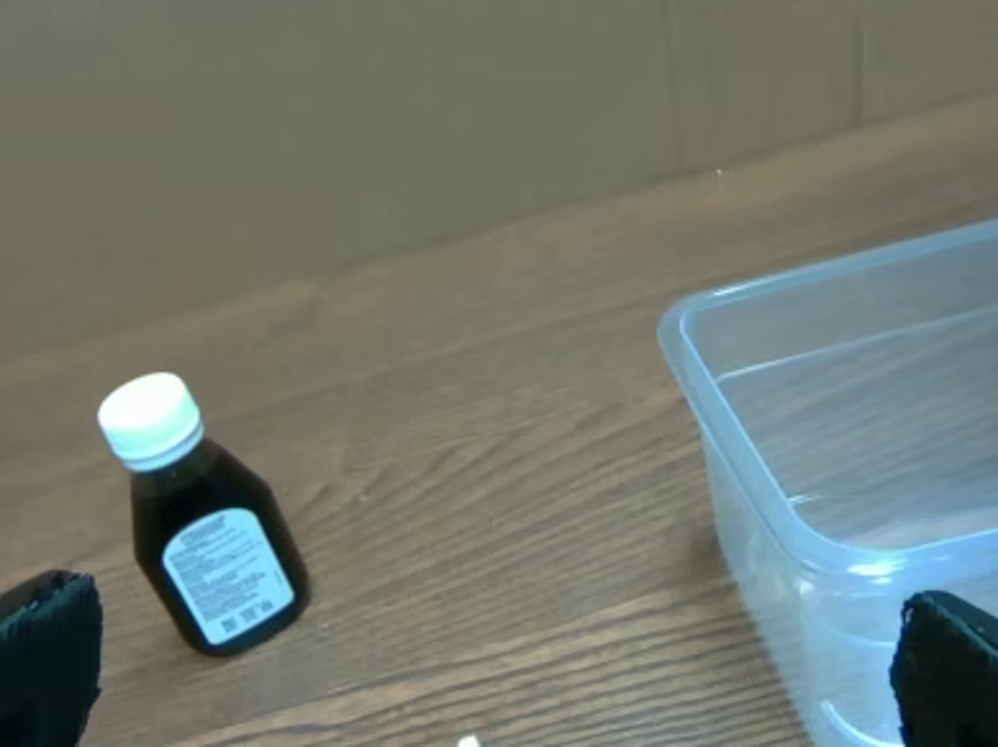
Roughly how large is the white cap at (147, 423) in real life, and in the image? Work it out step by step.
Physical size ~ 3.0 cm
Edge pixels: (108, 443), (193, 401)
Size in the image = sqrt((193 - 108)**2 + (443 - 401)**2) = 95 px
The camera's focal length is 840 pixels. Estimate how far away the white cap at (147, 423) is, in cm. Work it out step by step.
Distance = focal length * physical size / size in the image = 840 * 3.0 / 95 = 26.5 cm
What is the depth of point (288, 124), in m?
0.56
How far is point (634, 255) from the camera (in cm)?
52.8
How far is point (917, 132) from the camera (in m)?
0.59
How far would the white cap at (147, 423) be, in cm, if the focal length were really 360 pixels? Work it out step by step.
Distance = focal length * physical size / size in the image = 360 * 3.0 / 95 = 11.4 cm
